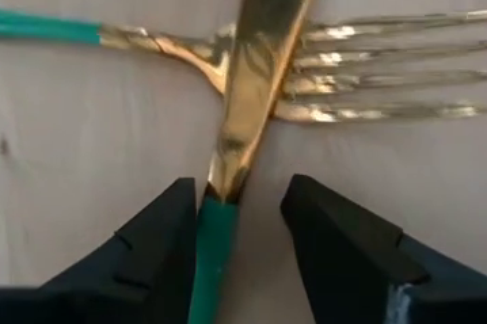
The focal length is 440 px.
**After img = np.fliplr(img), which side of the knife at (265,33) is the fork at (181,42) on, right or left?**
right

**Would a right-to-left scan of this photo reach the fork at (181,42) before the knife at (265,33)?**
no

